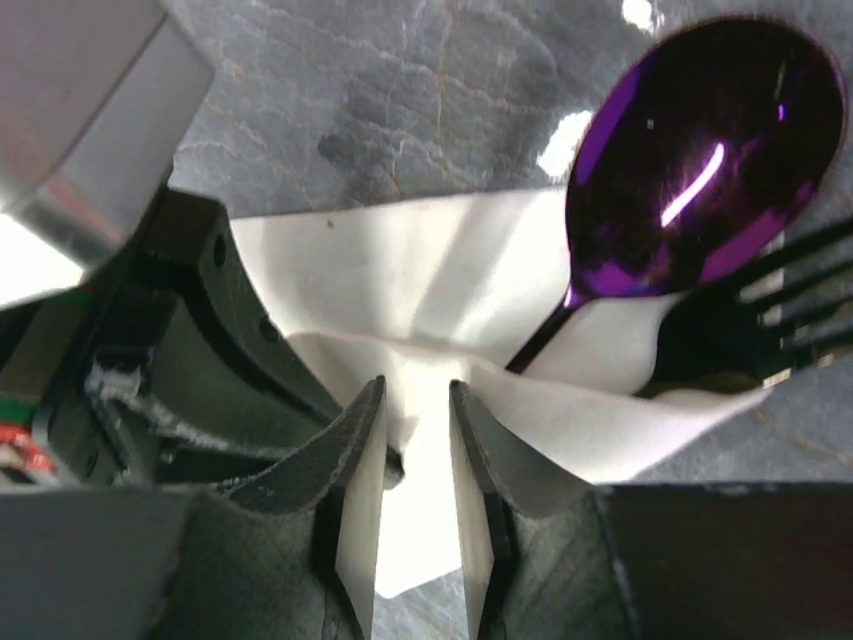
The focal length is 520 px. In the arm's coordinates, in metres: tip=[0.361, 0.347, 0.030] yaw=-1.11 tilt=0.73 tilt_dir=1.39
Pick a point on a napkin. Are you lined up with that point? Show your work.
Napkin: at (421, 294)
Spot straight below the gripper: (447, 370)
Offset right in the picture ≈ -0.010 m
Offset up in the picture ≈ 0.022 m
Picture right, in the arm's axes = (cos(yaw), sin(yaw)) = (cos(-1.11), sin(-1.11)) = (0.445, -0.896)
Picture up, in the arm's axes = (-sin(yaw), cos(yaw)) = (0.896, 0.445)
Move = offset right * picture right + offset up * picture up = -0.010 * (0.445, -0.896) + 0.022 * (0.896, 0.445) = (0.015, 0.019) m
Target = tip + move = (0.361, 0.347) + (0.015, 0.019) = (0.376, 0.366) m
Distance to move = sqrt(0.015^2 + 0.019^2) = 0.024 m
Lined up (within 0.02 m)? 0.024 >= 0.02, so no
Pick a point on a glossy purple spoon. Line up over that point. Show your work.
Glossy purple spoon: at (712, 143)
Spot straight below the gripper: (447, 370)
Offset right in the picture ≈ 0.060 m
Offset up in the picture ≈ 0.072 m
Picture right, in the arm's axes = (cos(yaw), sin(yaw)) = (cos(-1.11), sin(-1.11)) = (0.445, -0.896)
Picture up, in the arm's axes = (-sin(yaw), cos(yaw)) = (0.896, 0.445)
Move = offset right * picture right + offset up * picture up = 0.060 * (0.445, -0.896) + 0.072 * (0.896, 0.445) = (0.091, -0.022) m
Target = tip + move = (0.361, 0.347) + (0.091, -0.022) = (0.452, 0.325) m
Distance to move = sqrt(0.091^2 + (-0.022)^2) = 0.094 m
Lined up to begin with (within 0.02 m)? 0.094 >= 0.02, so no
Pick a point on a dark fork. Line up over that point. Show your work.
Dark fork: at (717, 346)
Spot straight below the gripper: (447, 370)
Offset right in the picture ≈ 0.069 m
Offset up in the picture ≈ 0.031 m
Picture right, in the arm's axes = (cos(yaw), sin(yaw)) = (cos(-1.11), sin(-1.11)) = (0.445, -0.896)
Picture up, in the arm's axes = (-sin(yaw), cos(yaw)) = (0.896, 0.445)
Move = offset right * picture right + offset up * picture up = 0.069 * (0.445, -0.896) + 0.031 * (0.896, 0.445) = (0.058, -0.048) m
Target = tip + move = (0.361, 0.347) + (0.058, -0.048) = (0.419, 0.299) m
Distance to move = sqrt(0.058^2 + (-0.048)^2) = 0.075 m
Lined up to begin with (within 0.02 m)? 0.075 >= 0.02, so no
